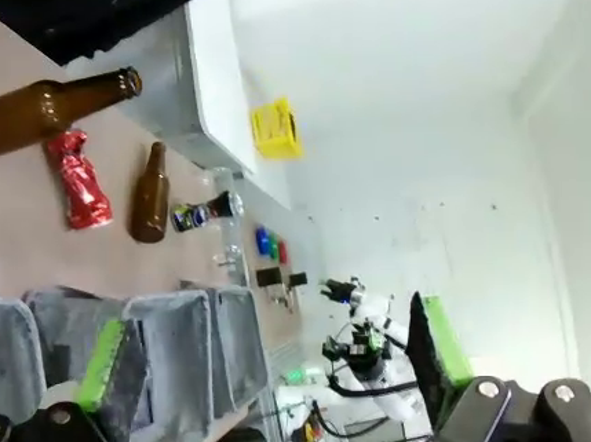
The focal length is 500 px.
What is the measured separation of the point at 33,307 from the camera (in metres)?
0.459

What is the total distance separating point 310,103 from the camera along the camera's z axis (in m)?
3.240

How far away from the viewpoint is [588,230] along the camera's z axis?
2764 millimetres

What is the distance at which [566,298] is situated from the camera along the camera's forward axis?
3.305 metres

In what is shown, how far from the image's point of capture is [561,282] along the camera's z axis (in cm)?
332.2

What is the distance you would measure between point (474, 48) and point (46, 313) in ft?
9.178

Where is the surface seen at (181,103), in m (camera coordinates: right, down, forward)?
(-0.320, -0.329, 1.357)

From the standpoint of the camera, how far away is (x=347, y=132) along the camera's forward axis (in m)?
3.769

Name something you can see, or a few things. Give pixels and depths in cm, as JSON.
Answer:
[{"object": "red can", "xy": [80, 181], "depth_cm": 55.8}]

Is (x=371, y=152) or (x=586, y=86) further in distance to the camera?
(x=371, y=152)

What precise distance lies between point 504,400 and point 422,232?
11.897 feet

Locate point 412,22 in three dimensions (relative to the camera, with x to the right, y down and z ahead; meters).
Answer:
(0.618, -1.005, 2.391)

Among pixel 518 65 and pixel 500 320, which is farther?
pixel 500 320

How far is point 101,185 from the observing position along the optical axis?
0.669 m

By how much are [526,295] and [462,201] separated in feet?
2.802

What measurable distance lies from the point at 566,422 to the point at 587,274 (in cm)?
339.3

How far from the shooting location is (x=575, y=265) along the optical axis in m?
3.077

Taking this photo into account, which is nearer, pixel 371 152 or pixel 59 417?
pixel 59 417
